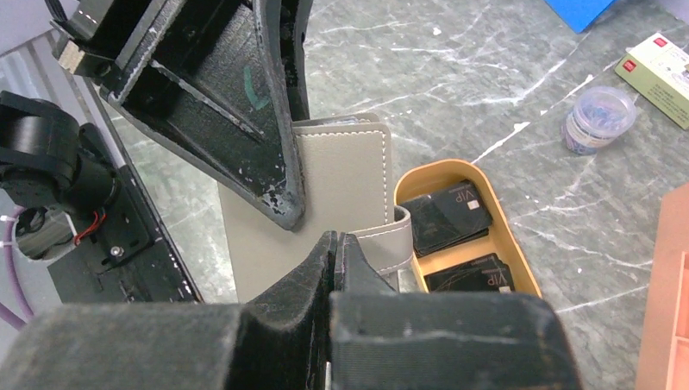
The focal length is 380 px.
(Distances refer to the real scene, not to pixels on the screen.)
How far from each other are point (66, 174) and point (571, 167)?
0.53 meters

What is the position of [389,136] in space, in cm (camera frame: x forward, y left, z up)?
(15.1, -1.8, 2.3)

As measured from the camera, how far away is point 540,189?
42.2cm

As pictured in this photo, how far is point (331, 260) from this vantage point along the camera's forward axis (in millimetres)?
117

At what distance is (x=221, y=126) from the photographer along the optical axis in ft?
0.49

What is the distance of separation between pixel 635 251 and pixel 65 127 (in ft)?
1.95

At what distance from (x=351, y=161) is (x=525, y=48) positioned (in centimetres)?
45.5

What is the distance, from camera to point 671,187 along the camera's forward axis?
16.12 inches

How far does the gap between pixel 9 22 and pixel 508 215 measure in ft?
2.35

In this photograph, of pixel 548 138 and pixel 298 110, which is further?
pixel 548 138

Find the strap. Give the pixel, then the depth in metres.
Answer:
(399, 241), 0.157 metres

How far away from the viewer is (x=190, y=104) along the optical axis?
15.0cm

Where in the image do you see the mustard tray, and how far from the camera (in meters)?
(511, 254), 0.372 meters

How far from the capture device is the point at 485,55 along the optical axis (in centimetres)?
49.3

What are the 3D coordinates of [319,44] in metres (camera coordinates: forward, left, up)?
(0.522, 0.035, 0.210)

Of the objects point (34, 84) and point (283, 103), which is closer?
point (283, 103)

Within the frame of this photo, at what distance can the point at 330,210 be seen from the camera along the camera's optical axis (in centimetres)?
15.7

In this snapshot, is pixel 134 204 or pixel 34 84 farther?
pixel 34 84

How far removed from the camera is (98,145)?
0.48 meters
